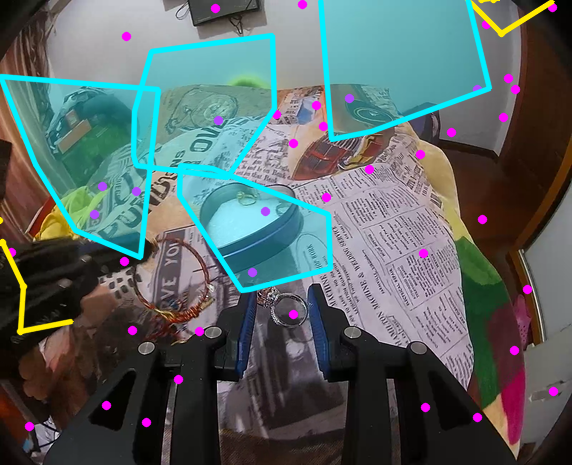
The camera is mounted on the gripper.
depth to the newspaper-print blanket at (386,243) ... 19 cm
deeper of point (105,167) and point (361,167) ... Point (105,167)
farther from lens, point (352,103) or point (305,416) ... Point (352,103)
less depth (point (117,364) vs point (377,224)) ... Point (117,364)
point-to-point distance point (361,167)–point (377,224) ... 10 cm
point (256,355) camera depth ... 13 cm
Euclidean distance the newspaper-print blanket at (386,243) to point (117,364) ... 26 cm
